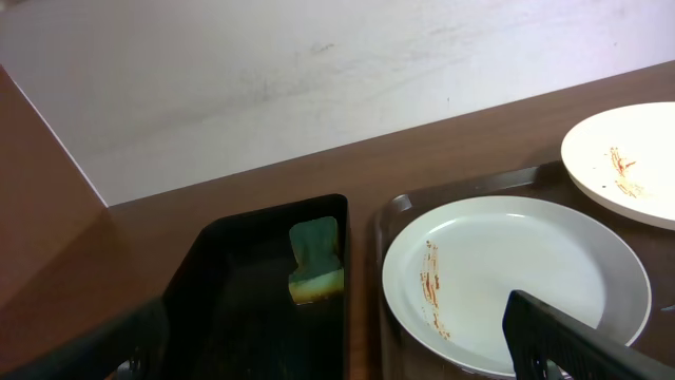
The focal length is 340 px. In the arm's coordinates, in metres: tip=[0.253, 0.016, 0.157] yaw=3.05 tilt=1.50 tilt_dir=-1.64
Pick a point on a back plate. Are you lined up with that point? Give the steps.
Back plate: at (622, 158)
Spot straight below the gripper: below the image
Error right in the image ≈ 0.264 m
Error up in the image ≈ 0.255 m
Image right, in the arm's axes = (cos(yaw), sin(yaw)) = (cos(3.05), sin(3.05)) = (-0.996, 0.091)
Image up, in the arm's axes = (-sin(yaw), cos(yaw)) = (-0.091, -0.996)
Move = error right × image right + error up × image up = 0.264 × (-0.996, 0.091) + 0.255 × (-0.091, -0.996) = (-0.286, -0.230) m
Goal = tip + move = (0.253, 0.016) + (-0.286, -0.230) = (-0.033, -0.214) m
Length of the move = √((-0.286)² + (-0.230)²) = 0.367 m
Lined up (within 0.02 m)? 0.367 ≥ 0.02, so no
